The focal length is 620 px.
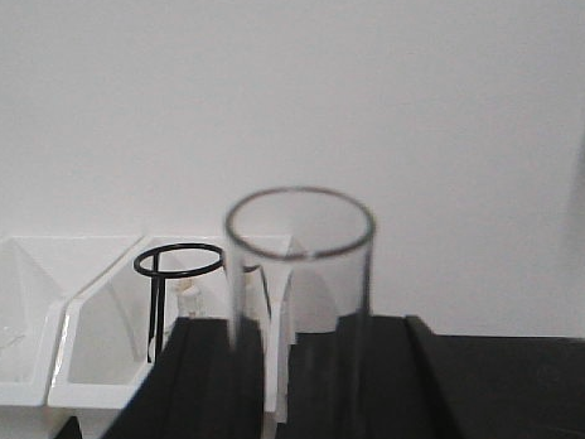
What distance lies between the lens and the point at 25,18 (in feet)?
2.071

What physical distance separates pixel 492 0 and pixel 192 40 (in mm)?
290

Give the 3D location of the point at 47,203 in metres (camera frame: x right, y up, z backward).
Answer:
(-0.267, 0.017, -0.685)

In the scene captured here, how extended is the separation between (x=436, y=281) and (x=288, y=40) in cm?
29.1

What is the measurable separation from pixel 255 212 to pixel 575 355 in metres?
0.349

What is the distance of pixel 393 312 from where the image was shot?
2.221ft

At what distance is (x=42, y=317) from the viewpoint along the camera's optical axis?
693 millimetres

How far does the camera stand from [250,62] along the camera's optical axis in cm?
61.9

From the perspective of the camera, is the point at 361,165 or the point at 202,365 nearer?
the point at 202,365

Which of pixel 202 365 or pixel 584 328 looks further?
pixel 584 328

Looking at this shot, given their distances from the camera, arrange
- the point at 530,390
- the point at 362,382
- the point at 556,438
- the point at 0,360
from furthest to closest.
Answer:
the point at 0,360
the point at 530,390
the point at 556,438
the point at 362,382

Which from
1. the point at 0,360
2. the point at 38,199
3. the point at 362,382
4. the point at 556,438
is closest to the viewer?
the point at 362,382

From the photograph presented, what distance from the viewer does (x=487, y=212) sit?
63.4 cm

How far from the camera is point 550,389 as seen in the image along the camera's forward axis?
0.565 m

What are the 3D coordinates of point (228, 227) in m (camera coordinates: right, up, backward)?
(-0.068, -0.009, -0.667)

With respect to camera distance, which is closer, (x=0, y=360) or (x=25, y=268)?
(x=0, y=360)

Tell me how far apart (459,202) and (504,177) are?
0.050 meters

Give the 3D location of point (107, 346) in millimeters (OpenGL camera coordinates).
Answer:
(-160, -110, -551)

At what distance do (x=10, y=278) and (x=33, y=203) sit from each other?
3.24 inches

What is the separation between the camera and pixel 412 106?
0.613 m

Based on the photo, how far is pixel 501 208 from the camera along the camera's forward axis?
24.84 inches

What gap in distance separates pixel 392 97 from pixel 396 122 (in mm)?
25

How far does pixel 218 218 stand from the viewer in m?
0.669
